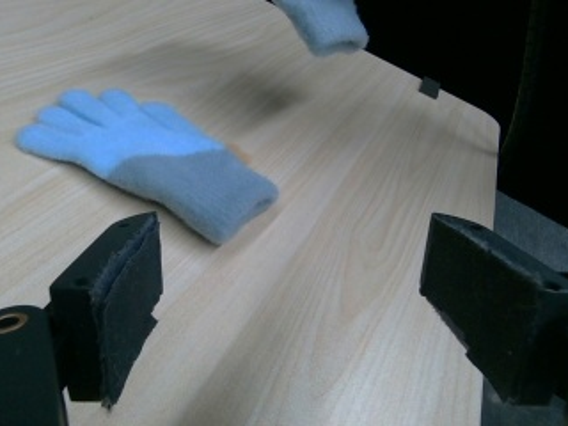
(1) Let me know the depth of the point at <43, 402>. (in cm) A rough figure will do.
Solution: 5 centimeters
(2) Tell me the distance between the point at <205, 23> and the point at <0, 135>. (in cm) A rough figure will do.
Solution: 24 centimeters
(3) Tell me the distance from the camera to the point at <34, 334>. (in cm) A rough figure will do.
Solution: 6 centimeters
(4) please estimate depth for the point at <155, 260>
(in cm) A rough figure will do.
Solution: 9 centimeters
